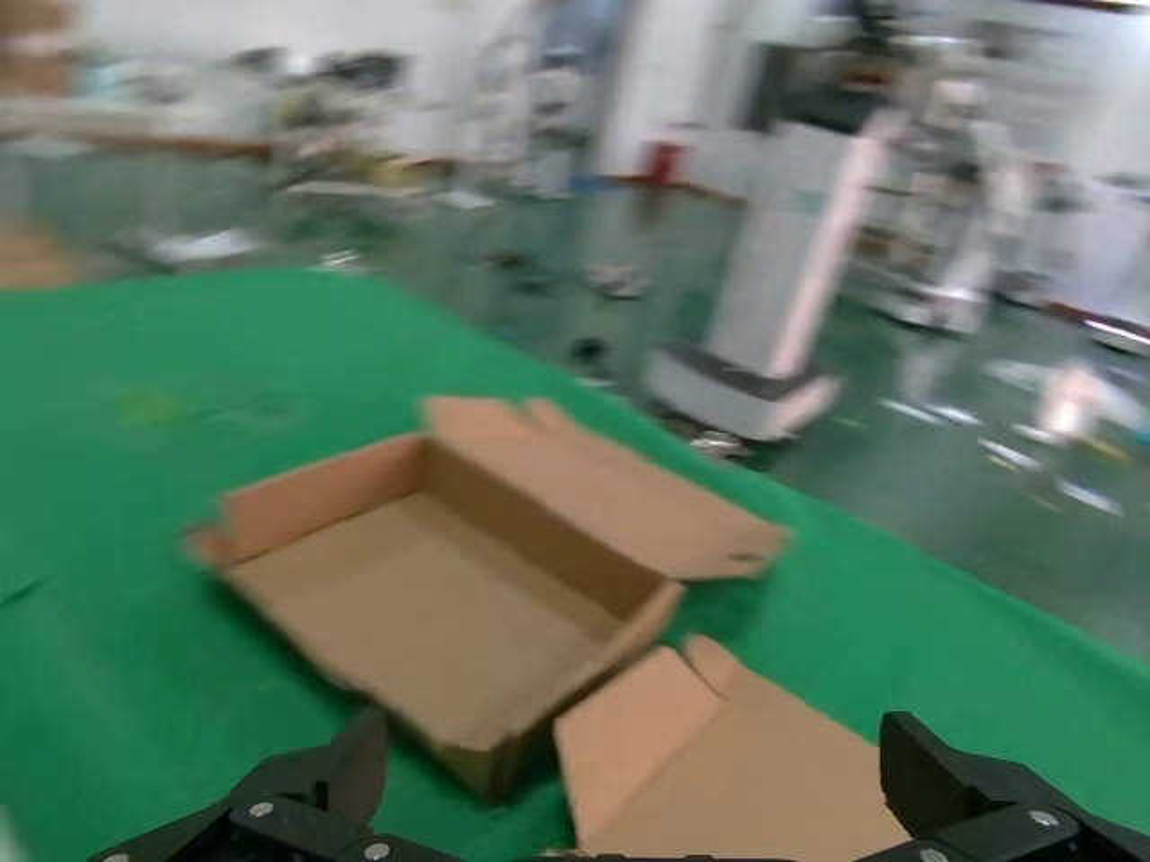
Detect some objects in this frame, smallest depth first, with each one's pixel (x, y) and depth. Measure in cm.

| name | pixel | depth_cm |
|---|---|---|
| open cardboard box | [694, 751] | 38.8 |
| open cardboard box | [480, 573] | 52.2 |
| open cardboard box | [29, 257] | 175.8 |
| white mobile robot | [969, 203] | 496.7 |
| red fire extinguisher | [663, 162] | 667.1 |

